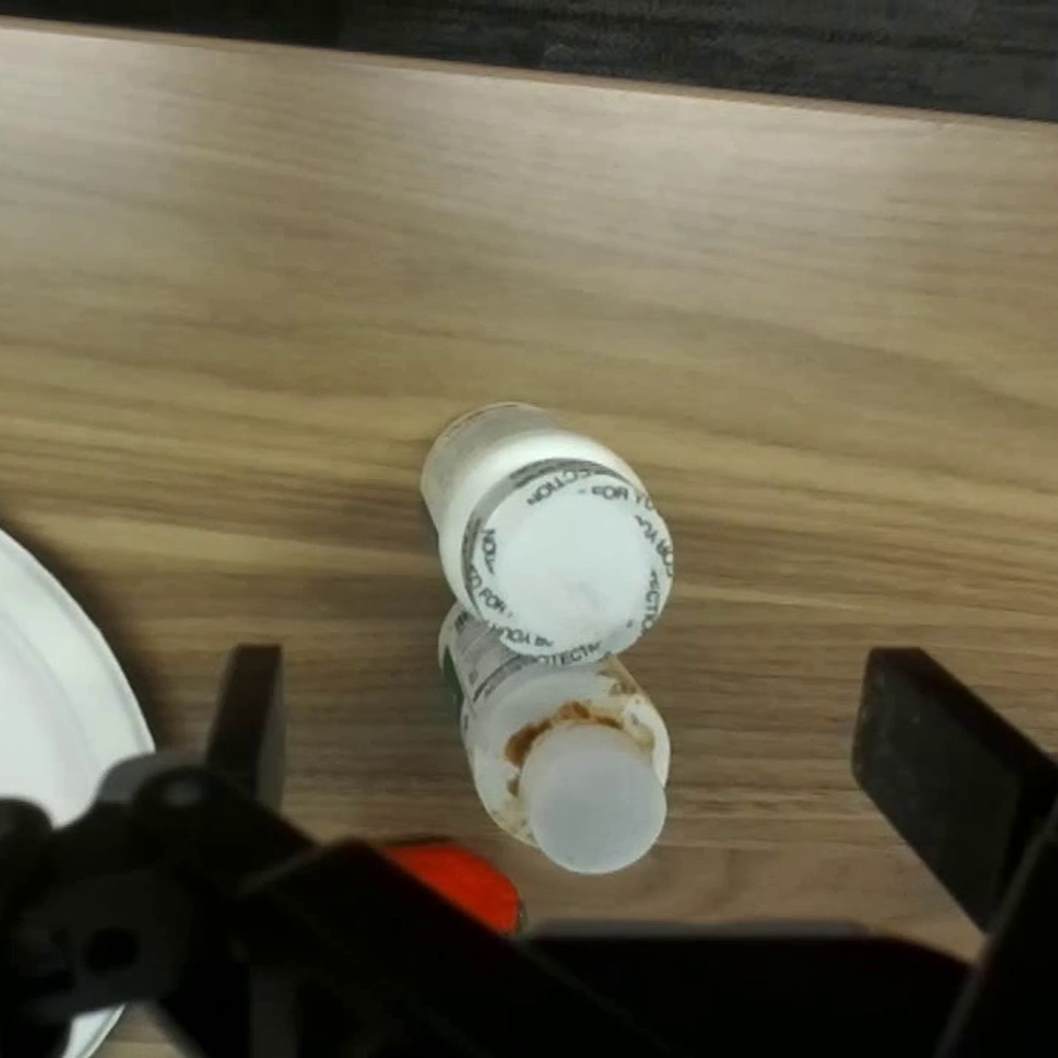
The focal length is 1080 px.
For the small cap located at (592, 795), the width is 2.6 centimetres.
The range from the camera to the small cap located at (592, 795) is 20.6 centimetres.
